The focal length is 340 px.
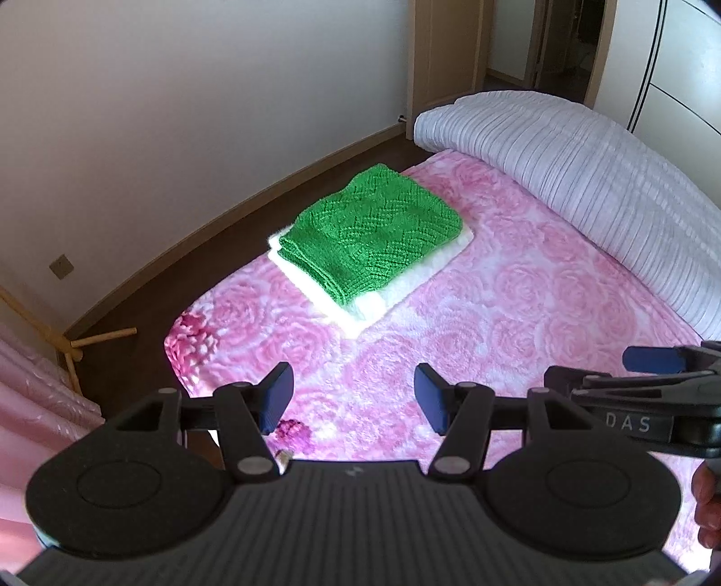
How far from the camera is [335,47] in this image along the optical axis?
1.152 metres

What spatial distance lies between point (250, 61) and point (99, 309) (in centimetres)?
121.0

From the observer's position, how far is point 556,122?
0.721m

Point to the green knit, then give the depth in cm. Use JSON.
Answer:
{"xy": [372, 235], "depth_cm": 54.6}

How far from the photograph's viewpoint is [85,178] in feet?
2.694

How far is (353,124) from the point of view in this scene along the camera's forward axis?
60.50 inches

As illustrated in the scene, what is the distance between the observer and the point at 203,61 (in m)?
0.865

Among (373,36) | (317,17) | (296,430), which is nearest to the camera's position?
(296,430)

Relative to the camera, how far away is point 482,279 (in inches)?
23.03

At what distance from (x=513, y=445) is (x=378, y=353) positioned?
248 millimetres

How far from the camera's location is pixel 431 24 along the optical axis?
4.071ft

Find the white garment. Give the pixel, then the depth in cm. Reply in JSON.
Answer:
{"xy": [406, 280], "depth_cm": 54.3}

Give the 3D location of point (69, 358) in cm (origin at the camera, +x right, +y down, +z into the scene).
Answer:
(-107.4, 26.3, 91.2)

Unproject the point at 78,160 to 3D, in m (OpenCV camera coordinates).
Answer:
(-0.897, -0.418, 0.761)

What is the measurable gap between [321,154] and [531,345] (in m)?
1.354

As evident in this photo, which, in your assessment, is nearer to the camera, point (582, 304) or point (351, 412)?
point (351, 412)

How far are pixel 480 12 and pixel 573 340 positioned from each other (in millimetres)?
1903

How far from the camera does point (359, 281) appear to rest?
19.68 inches

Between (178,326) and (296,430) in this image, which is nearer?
(296,430)
